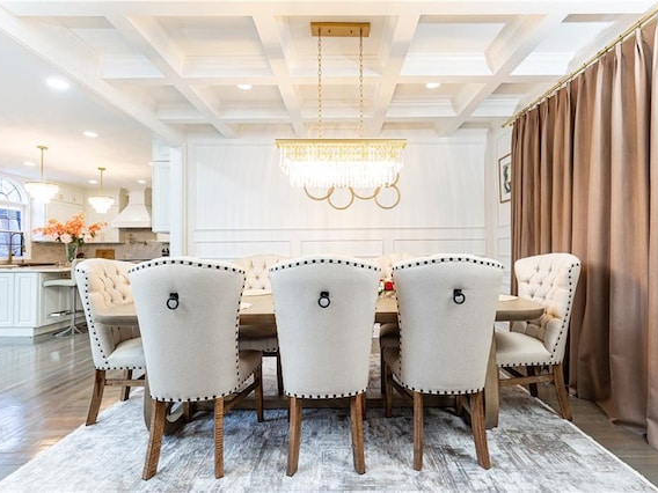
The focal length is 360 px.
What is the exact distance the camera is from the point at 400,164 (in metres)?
2.96

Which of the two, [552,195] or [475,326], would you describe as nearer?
[475,326]

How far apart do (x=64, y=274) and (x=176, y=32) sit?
406 centimetres

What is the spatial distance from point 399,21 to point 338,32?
20.8 inches

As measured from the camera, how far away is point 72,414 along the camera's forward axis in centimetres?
231

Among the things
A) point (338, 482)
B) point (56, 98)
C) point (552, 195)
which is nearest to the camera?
point (338, 482)

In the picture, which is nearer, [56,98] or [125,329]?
[125,329]

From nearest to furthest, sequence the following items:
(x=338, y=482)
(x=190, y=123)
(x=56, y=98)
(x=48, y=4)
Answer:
(x=338, y=482) < (x=48, y=4) < (x=56, y=98) < (x=190, y=123)

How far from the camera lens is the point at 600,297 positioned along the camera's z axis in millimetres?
2297

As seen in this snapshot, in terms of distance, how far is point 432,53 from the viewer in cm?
287

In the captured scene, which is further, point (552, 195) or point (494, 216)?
point (494, 216)

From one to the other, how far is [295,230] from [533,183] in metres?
2.67

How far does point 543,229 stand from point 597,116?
977 millimetres

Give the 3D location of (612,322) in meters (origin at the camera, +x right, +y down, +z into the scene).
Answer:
(1.71, 0.46, 2.12)

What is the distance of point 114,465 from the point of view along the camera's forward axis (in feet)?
5.71

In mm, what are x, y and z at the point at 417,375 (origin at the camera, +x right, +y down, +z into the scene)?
(411, 597, 1651)

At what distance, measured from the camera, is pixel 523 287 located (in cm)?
261

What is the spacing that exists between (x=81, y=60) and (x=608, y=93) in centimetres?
374

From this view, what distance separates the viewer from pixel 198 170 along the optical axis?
15.1 ft

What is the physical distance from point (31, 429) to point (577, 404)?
133 inches

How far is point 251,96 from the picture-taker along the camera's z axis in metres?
3.71

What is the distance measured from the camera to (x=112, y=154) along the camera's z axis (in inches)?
210

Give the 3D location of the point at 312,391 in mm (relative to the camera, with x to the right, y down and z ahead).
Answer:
(-73, 646, 1598)
